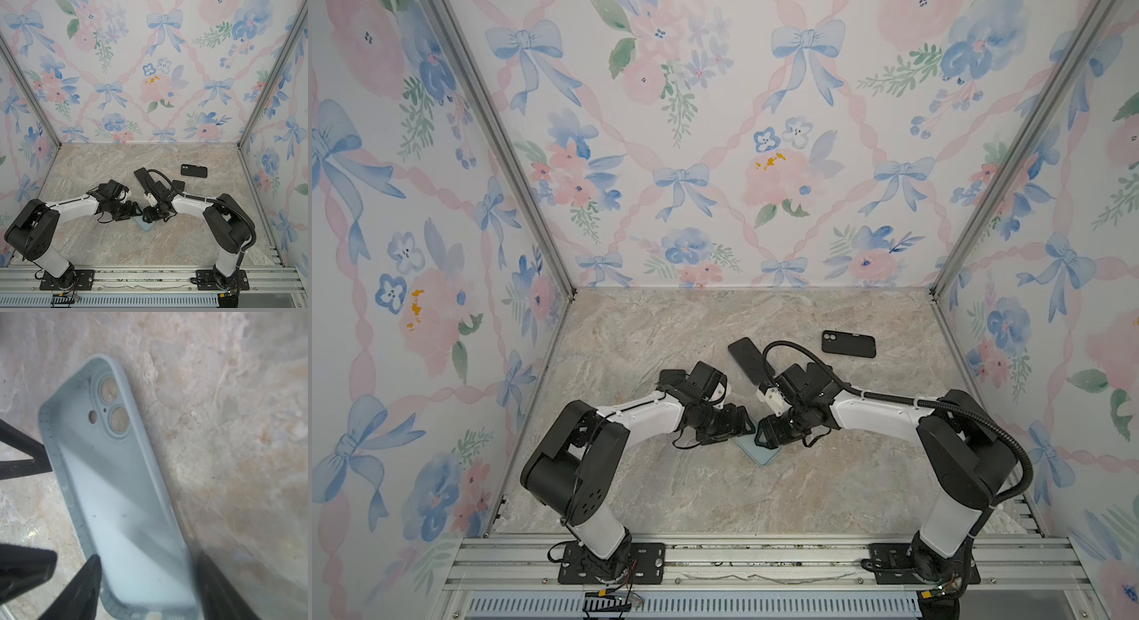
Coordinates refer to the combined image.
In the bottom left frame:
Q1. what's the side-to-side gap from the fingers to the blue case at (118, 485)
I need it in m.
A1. Left 0.018 meters.

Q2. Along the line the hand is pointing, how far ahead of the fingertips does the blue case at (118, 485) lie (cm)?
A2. 3.2 centimeters.

